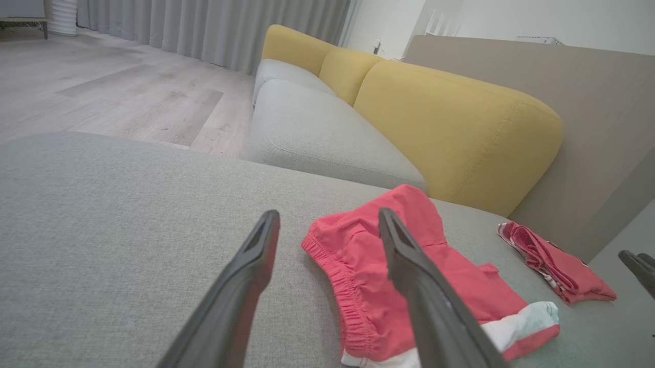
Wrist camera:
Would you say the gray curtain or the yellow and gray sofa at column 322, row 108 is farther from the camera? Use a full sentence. Checking the gray curtain against the yellow and gray sofa at column 322, row 108, the farther from the camera turns out to be the gray curtain.
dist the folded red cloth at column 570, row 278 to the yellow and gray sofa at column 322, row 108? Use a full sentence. The direct distance between the folded red cloth at column 570, row 278 and the yellow and gray sofa at column 322, row 108 works out to 98.1 cm.
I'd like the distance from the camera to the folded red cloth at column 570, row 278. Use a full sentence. Looking through the camera, the folded red cloth at column 570, row 278 is about 37.5 cm away.
